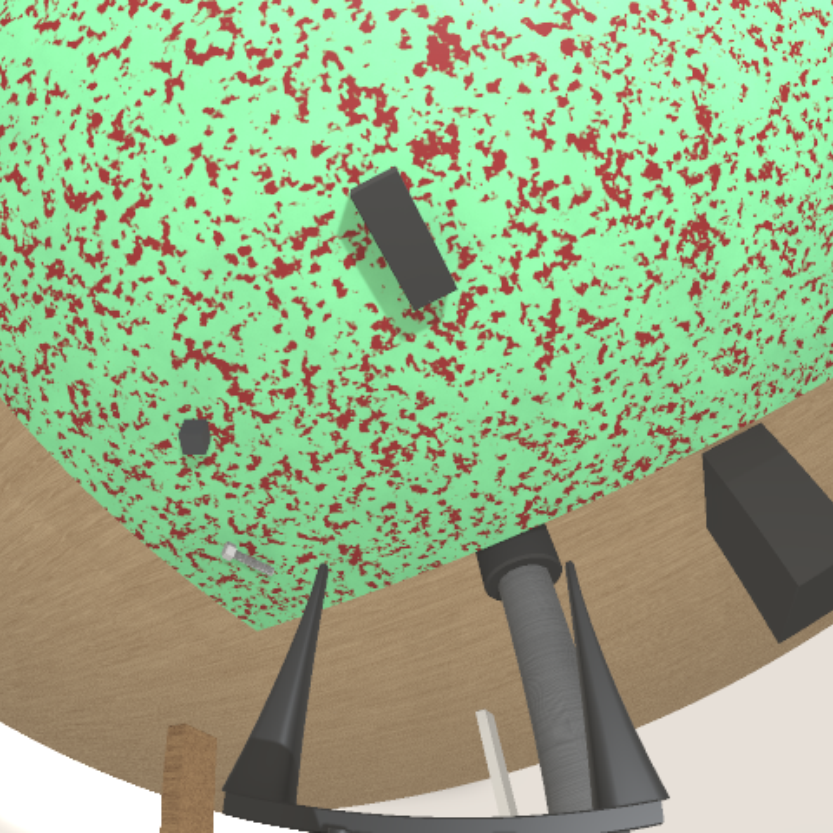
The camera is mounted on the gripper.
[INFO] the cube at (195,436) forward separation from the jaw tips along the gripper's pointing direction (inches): 7
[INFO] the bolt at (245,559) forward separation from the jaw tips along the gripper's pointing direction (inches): 7
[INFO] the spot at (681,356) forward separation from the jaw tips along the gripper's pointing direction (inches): 11
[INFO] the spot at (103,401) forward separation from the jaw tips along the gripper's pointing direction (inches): 7
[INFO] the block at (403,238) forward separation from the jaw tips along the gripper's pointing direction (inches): 8
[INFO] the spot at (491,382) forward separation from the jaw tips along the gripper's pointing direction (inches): 10
